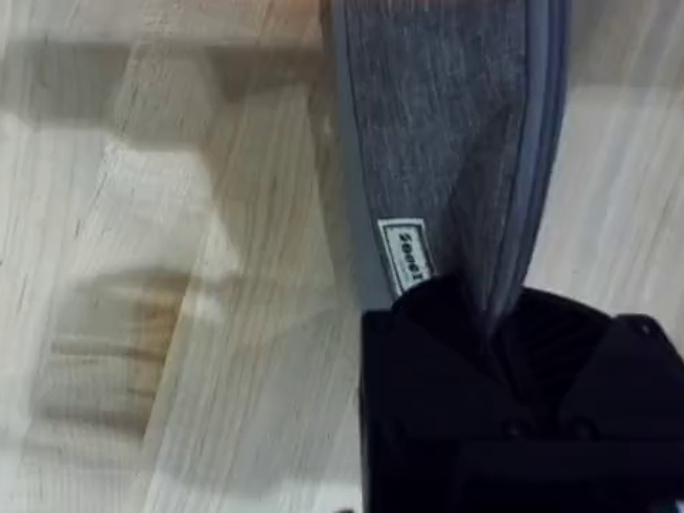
From the camera's point of view, is pixel (334,110) or pixel (396,247) farther away?
A: pixel (396,247)
B: pixel (334,110)
B
What's the camera's distance to pixel (304,71)?
A: 22.9cm
B: 12.4cm
A
Give the depth of pixel (140,362) relative to the camera.
A: 148.3cm
B: 79.8cm
C: 23.1cm
D: 42.9cm
C
Pixel (295,406) — depth?
A: 25.7cm
B: 40.2cm
A
depth from camera for pixel (24,418)
A: 46.7cm
B: 32.2cm
C: 15.2cm
D: 22.1cm
D
At what distance from the camera does pixel (285,295) appear?
A: 24.5cm
B: 45.3cm
A
